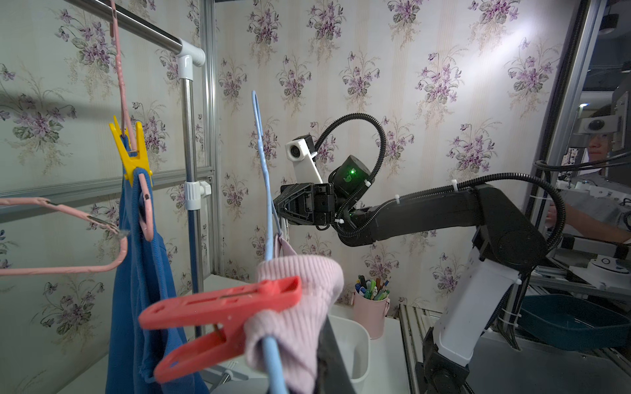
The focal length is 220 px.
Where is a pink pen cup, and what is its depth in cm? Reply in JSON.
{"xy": [369, 311], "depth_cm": 60.7}
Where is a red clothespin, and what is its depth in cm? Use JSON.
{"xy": [226, 307], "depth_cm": 7.5}
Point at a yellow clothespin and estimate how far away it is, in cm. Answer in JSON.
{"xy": [139, 162], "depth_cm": 19.6}
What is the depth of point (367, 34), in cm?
66.8
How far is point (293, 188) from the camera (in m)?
0.363
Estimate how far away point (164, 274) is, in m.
0.238
